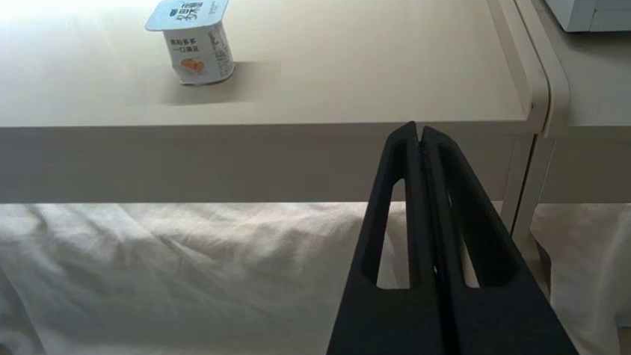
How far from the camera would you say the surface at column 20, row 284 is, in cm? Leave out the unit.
81.8
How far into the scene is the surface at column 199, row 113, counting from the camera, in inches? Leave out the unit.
16.5
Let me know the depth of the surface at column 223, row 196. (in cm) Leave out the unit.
47.4
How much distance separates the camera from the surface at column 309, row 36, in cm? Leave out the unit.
49.4
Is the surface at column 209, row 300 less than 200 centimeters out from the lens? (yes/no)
yes
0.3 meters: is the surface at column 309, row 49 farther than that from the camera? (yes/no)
yes
